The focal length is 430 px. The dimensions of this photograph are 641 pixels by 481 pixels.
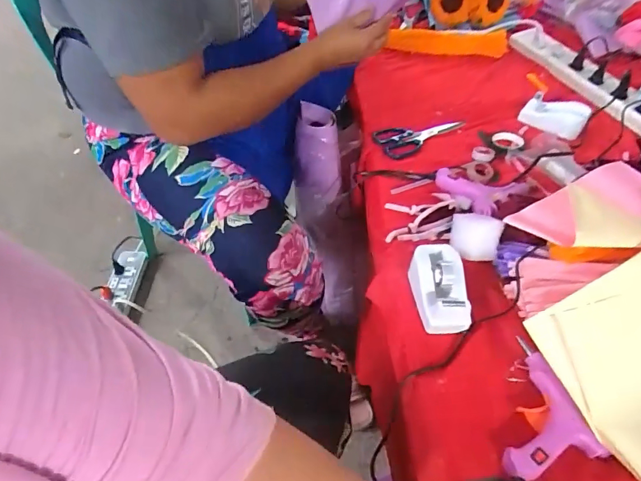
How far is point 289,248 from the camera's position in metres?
0.61

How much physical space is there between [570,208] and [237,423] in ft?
1.49

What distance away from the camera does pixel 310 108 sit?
0.77 m

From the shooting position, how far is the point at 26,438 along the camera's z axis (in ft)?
0.54

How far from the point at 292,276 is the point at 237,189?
0.16m

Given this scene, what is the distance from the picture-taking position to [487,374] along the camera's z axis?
467 mm

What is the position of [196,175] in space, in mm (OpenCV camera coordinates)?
(-193, -101, 653)

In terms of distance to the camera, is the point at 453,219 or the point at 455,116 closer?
the point at 453,219

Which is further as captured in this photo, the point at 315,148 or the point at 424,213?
the point at 315,148

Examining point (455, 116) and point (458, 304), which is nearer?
point (458, 304)

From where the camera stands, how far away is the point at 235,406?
249 millimetres

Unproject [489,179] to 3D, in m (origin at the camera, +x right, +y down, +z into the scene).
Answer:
(0.260, -0.095, 0.682)

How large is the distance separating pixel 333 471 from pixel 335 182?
57.5 cm

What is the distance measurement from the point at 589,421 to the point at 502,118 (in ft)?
1.84

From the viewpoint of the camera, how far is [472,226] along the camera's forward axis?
0.56 metres

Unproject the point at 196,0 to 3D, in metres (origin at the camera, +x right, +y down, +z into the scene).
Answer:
(-0.175, -0.336, 0.590)

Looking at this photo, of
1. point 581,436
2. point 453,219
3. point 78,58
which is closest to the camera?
point 581,436

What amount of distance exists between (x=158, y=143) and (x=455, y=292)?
0.51 m

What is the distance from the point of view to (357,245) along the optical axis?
881 millimetres

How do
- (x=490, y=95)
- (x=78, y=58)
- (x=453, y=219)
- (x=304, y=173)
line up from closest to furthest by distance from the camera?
(x=453, y=219)
(x=78, y=58)
(x=304, y=173)
(x=490, y=95)

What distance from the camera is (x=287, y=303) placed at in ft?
2.08

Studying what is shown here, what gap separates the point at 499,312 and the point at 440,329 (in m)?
0.08

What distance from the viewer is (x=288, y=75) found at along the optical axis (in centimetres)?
69.8
